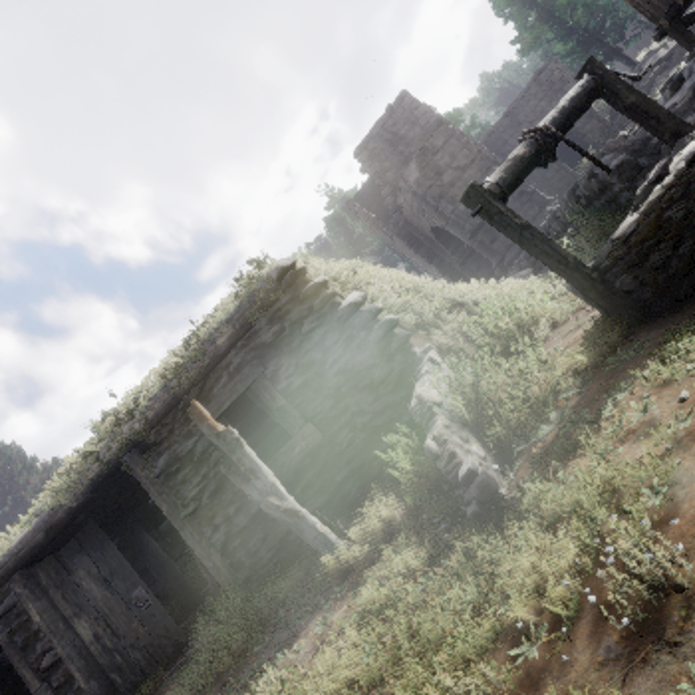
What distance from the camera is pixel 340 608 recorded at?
5.59m

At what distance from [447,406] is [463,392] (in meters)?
0.33

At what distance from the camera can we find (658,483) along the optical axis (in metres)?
3.48

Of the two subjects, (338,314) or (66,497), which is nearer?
(338,314)

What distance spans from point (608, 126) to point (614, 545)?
31989 millimetres

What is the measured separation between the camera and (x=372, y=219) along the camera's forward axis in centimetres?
3498

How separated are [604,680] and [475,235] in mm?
21927

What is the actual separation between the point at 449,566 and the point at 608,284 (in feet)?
8.98

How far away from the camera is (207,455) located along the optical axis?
8.52 meters

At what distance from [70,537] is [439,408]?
21.6 ft

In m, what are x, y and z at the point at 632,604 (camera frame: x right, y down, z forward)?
(1.29, 1.15, 3.01)

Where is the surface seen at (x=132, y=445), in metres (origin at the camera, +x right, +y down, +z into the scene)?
(-2.96, 1.31, 8.75)

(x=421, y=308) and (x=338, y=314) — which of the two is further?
(x=421, y=308)

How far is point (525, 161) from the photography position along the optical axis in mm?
5808

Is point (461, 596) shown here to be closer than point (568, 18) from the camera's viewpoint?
Yes

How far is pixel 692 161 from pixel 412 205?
22.2m

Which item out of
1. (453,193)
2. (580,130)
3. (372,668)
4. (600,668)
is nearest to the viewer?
(600,668)

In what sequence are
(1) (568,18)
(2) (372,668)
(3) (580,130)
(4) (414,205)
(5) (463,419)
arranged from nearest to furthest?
(2) (372,668) → (5) (463,419) → (4) (414,205) → (3) (580,130) → (1) (568,18)

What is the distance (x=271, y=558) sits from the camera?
836cm

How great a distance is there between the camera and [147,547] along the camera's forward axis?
11612 millimetres

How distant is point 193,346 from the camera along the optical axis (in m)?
8.68

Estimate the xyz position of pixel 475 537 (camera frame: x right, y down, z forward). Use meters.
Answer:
(0.85, 1.25, 4.38)

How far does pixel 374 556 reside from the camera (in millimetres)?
5871
